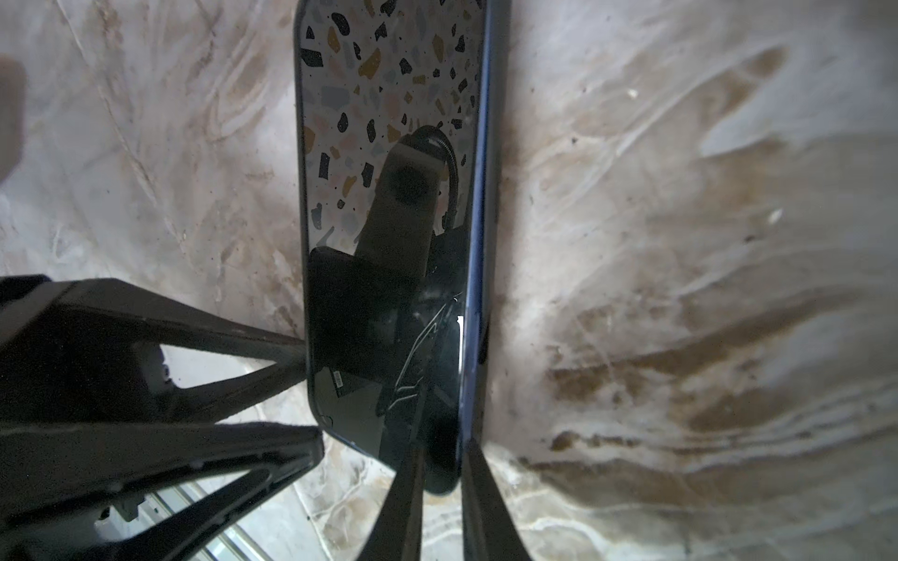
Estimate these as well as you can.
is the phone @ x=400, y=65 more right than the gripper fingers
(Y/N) N.
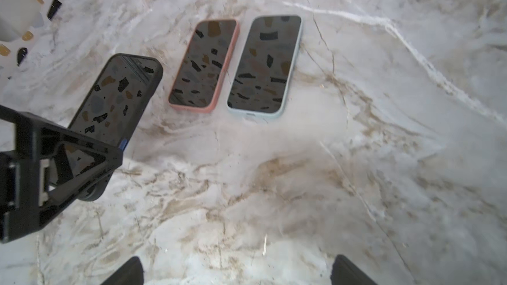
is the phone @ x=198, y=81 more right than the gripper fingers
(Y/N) N.
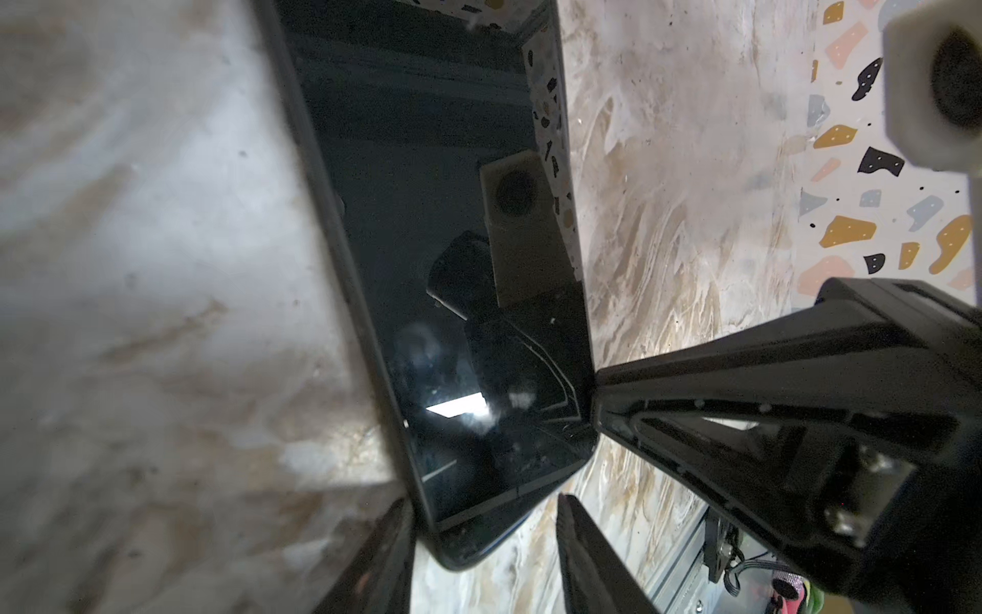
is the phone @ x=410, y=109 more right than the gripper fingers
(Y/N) N.
